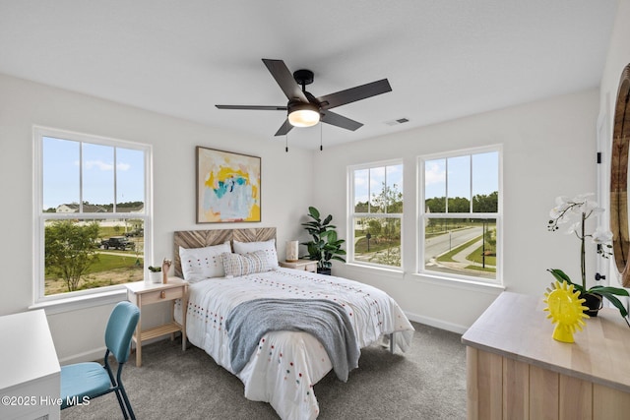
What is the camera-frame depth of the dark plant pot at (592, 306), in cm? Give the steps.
Edges: (591, 294), (591, 317)
Physical size parallel to the image plane ~ 11.7 cm
Apparent size = 317 - 294 = 23 px
Focal length ~ 290 px
Depth = focal length * physical size / apparent size = 290 * 11.7 / 23 = 147.5 cm
